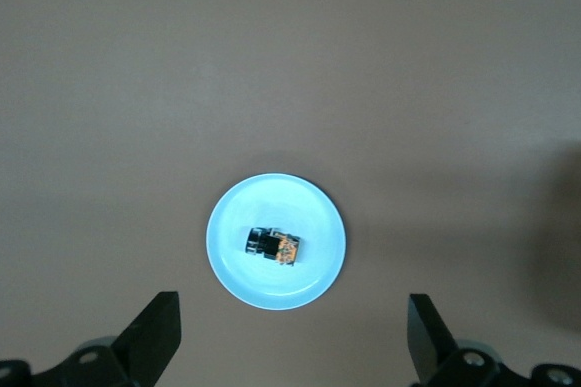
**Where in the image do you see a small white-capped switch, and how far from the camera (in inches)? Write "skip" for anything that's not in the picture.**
skip

